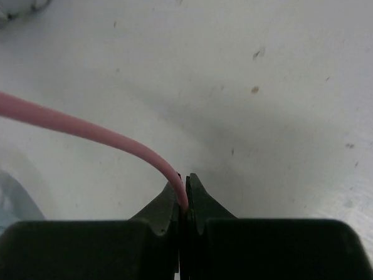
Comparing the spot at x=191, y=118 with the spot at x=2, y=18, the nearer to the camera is the spot at x=191, y=118.
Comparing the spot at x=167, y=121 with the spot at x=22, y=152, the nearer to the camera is the spot at x=167, y=121.
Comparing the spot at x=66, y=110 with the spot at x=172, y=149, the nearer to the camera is the spot at x=172, y=149.
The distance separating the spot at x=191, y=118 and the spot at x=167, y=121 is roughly 2.0 cm.
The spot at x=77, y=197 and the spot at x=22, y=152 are 9.7 cm apart.
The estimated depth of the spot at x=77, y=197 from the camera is 22.8 cm.
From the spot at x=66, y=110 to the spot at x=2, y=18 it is 13.1 cm.
